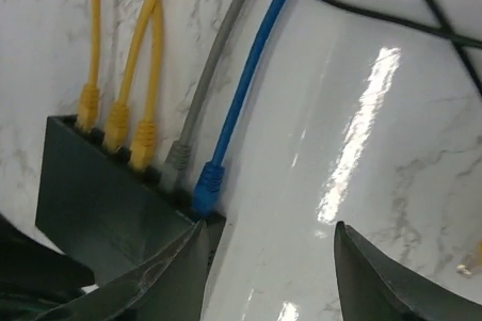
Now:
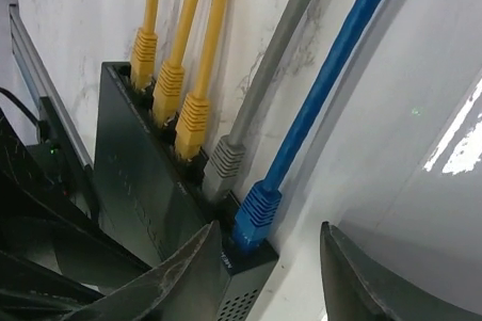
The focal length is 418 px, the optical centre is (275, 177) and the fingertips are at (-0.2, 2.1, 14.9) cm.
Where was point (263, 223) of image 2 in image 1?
[215, 189]
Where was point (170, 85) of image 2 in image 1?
[120, 119]
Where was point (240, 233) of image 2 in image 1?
[199, 201]
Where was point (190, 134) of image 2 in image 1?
[144, 149]
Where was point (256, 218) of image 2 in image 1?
[210, 186]
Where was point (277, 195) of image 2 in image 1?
[221, 169]
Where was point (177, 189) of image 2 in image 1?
[142, 189]
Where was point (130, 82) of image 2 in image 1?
[77, 127]
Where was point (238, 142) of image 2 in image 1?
[186, 143]
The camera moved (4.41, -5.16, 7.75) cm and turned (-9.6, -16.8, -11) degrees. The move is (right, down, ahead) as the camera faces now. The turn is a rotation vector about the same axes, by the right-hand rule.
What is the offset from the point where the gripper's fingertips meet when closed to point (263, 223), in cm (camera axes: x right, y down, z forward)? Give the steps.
In image 1: (215, 189)
Lens distortion: small
With the camera's turn undone = (215, 189) rotated by (9.6, 16.8, 11) degrees = (344, 119)
Parallax in y = 119 − 223 = -104 px
Pixels from centre = 119 − 177 = -58 px
Depth = (focal length × move down − pixels from centre × move ahead) ÷ parallax = (418 × (-5.16) − (-58) × 7.75) ÷ (-104) = (-2156.88 − (-449.5)) ÷ (-104) = -1707.38 ÷ (-104) = 16.4 cm
Right of the camera = (x − centre x) × depth ÷ focal length = (263 − 275) × 16.4 ÷ 418 = -0.5 cm
Down from the camera = (y − centre y) × depth ÷ focal length = (223 − 177) × 16.4 ÷ 418 = 1.8 cm
Offset = (right, down, depth) − fingertips = (-0.5, 1.8, 16.4) − (-0.2, 2.1, 14.9) = (-0.3, -0.3, 1.5) cm
Between the fingers? maybe
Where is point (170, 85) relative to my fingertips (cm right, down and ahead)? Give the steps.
In image 1: (120, 119)
Lens distortion: small
With the camera's turn undone = (120, 119) rotated by (9.6, 16.8, 11) degrees = (265, 34)
Parallax in x = 265 − 170 = 95 px
Pixels from centre = 265 − 275 = -10 px
Depth = (focal length × move right − pixels from centre × move ahead) ÷ parallax = (418 × 4.41 − (-10) × 7.75) ÷ 95 = (1843.38 − (-77.5)) ÷ 95 = 1920.88 ÷ 95 = 20.2 cm
Right of the camera = (x − centre x) × depth ÷ focal length = (170 − 275) × 20.2 ÷ 418 = -5.1 cm
Down from the camera = (y − centre y) × depth ÷ focal length = (85 − 177) × 20.2 ÷ 418 = -4.4 cm
Offset = (right, down, depth) − fingertips = (-5.1, -4.4, 20.2) − (-0.2, 2.1, 14.9) = (-4.9, -6.5, 5.3) cm
Between the fingers? no
